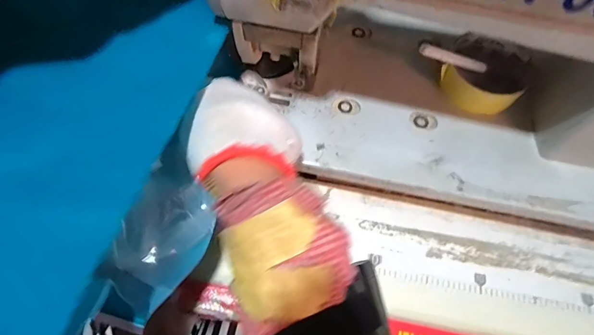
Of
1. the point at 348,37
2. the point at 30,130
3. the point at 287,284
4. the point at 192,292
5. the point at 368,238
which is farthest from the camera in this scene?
the point at 348,37

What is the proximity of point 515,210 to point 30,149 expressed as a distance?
0.373 meters

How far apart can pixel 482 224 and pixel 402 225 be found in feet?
0.273

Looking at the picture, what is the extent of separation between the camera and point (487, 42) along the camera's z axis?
36.2 centimetres

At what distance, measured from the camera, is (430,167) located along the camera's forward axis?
31.9cm

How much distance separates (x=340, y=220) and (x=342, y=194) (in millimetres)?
29

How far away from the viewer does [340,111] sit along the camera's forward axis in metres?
0.342

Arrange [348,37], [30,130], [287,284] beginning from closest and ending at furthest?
1. [287,284]
2. [30,130]
3. [348,37]

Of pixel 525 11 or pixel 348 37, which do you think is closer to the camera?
pixel 525 11

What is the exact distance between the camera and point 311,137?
325mm

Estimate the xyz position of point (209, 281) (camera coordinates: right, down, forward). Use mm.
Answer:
(-79, 103, 316)

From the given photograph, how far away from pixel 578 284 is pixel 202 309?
0.355 meters

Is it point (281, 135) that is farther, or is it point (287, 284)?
point (281, 135)

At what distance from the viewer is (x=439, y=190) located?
313 millimetres

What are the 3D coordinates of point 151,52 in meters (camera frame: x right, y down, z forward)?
(-0.107, -0.084, 0.255)

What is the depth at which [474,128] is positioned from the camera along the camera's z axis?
1.103 feet

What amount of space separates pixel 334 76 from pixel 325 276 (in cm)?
22.6

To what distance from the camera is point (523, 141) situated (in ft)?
1.090

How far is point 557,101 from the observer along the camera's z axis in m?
0.332

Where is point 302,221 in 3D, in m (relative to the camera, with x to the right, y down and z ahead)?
(0.003, 0.029, 0.190)

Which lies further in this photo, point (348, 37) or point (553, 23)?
point (348, 37)

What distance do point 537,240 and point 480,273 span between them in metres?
0.072

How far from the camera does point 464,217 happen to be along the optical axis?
356 millimetres
